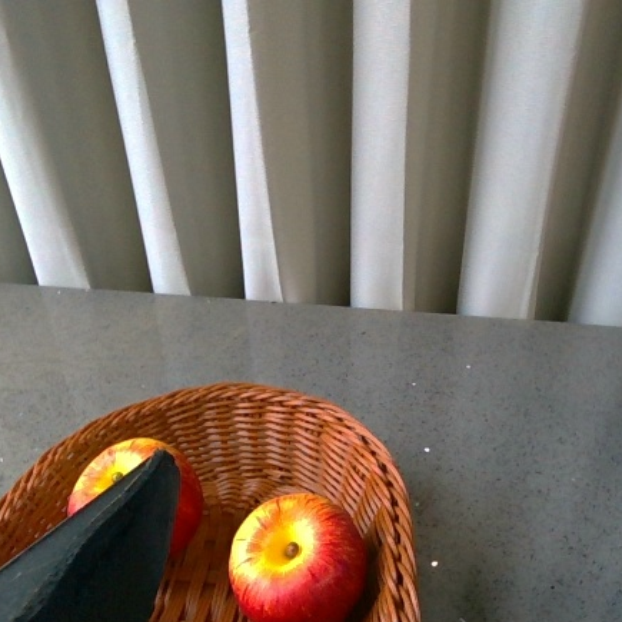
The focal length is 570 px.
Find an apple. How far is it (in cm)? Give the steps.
Location: (298, 556)
Endpoints: (229, 566), (366, 566)
Apparent size = 366 - 229 = 137 px
Real size ≈ 6.9 cm
Distance = focal length × real size / apparent size = 570 × 6.9 / 137 = 28.7 cm
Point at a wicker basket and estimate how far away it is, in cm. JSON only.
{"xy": [256, 443], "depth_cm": 41.2}
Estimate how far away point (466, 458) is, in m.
0.457
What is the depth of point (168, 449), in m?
0.344
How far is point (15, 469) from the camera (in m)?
0.444
